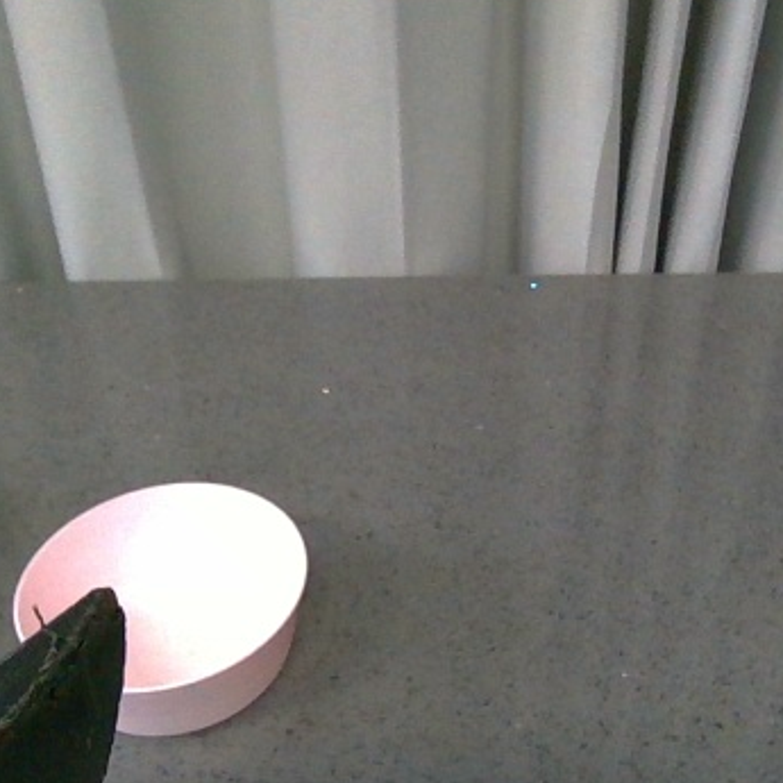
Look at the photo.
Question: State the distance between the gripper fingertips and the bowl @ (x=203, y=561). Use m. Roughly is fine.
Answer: 0.37 m

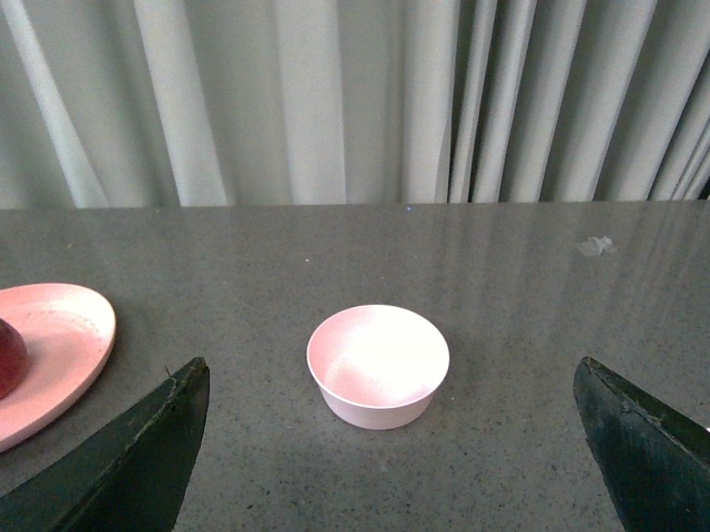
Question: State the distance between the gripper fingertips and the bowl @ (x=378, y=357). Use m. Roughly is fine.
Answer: 0.35 m

